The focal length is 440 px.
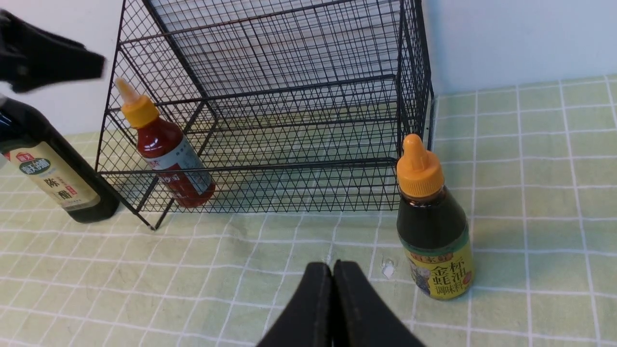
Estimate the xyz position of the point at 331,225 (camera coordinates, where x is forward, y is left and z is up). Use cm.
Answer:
(48.7, -1.6, -5.0)

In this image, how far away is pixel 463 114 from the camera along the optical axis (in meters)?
0.542

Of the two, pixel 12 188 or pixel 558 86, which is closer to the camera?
pixel 558 86

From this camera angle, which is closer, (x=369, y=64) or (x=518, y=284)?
(x=518, y=284)

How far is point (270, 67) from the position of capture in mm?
637

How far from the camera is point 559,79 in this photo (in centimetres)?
53.3

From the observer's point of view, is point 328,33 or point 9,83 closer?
point 9,83

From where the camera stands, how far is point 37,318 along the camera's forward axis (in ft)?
1.749

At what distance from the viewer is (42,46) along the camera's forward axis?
362 mm

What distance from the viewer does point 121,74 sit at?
0.707 meters

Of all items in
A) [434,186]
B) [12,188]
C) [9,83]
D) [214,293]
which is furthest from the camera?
[12,188]

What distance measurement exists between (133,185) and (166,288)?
21.5cm

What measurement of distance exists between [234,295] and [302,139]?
23.8 centimetres

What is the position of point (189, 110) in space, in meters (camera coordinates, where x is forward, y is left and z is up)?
(0.740, 0.217, 0.119)

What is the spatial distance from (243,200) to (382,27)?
0.918ft

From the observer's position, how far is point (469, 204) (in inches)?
17.76

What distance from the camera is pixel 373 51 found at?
58.0cm

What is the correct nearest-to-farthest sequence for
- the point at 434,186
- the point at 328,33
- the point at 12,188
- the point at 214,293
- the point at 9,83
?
1. the point at 434,186
2. the point at 9,83
3. the point at 214,293
4. the point at 328,33
5. the point at 12,188

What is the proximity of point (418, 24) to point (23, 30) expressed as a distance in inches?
15.36

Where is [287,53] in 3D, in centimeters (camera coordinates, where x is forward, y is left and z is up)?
(61.3, 4.3, 17.9)

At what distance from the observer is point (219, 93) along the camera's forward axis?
700 mm

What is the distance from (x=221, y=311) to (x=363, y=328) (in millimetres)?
406

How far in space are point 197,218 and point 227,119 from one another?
201 millimetres
